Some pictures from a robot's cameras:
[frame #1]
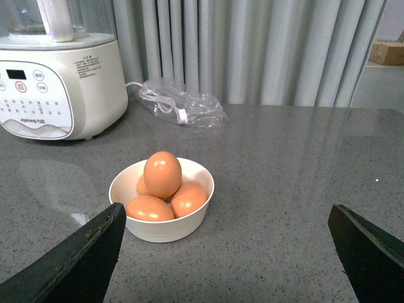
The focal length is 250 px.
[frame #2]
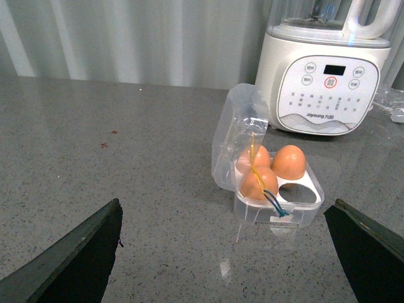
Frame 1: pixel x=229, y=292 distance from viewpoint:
0.228 meters.
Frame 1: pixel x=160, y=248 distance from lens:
0.270 meters.
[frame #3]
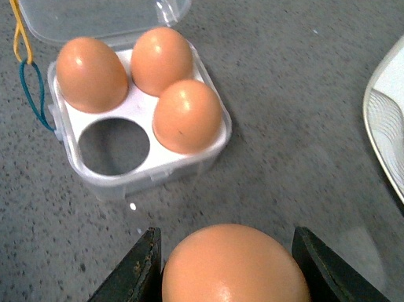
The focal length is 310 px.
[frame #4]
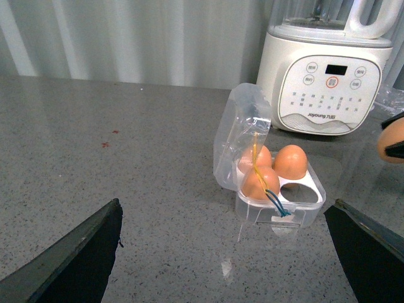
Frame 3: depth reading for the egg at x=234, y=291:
0.071 meters.
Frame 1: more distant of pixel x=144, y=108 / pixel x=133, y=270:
Pixel x=144, y=108.
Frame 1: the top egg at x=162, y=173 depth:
0.269 meters.
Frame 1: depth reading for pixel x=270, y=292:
0.228 meters.
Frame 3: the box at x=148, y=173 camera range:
0.178 meters.
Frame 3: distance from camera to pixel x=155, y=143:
0.188 meters.
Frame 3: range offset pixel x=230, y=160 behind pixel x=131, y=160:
0.033 meters.
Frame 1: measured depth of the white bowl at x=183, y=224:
0.253 meters.
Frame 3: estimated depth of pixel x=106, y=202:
0.198 meters.
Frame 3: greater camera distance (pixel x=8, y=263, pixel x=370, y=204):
Pixel x=370, y=204.
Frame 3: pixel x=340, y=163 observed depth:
0.245 meters.
